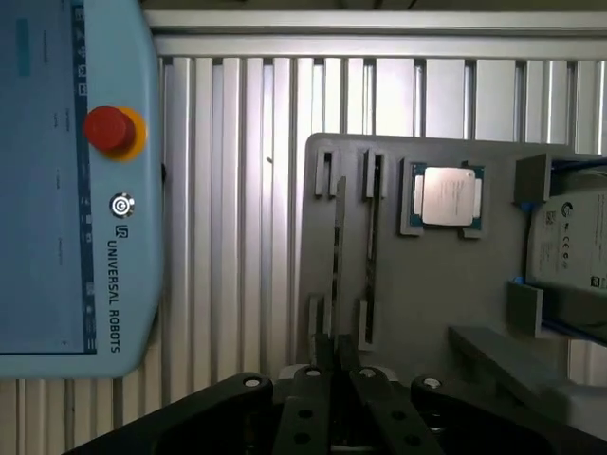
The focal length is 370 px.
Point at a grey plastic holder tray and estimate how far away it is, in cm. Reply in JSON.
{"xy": [441, 279], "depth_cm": 28.7}
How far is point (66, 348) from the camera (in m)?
0.268
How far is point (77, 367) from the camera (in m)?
0.264
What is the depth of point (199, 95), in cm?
29.6
